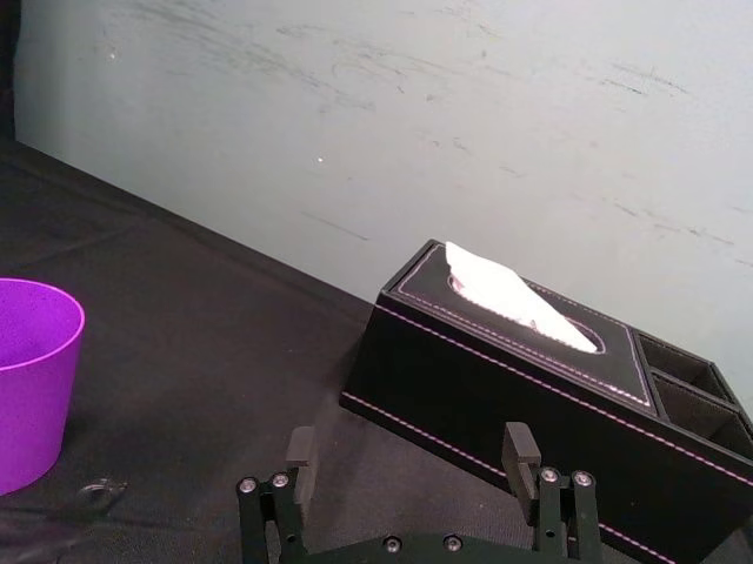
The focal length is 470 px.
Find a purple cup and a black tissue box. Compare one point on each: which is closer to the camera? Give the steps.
Purple cup: at (30, 376), depth ≈ 17.5 cm
Black tissue box: at (530, 376), depth ≈ 26.4 cm
Compare the depths: 17.5 < 26.4
Closer to the camera: purple cup
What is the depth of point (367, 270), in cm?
73.7
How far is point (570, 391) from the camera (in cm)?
25.9
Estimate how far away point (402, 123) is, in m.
0.642
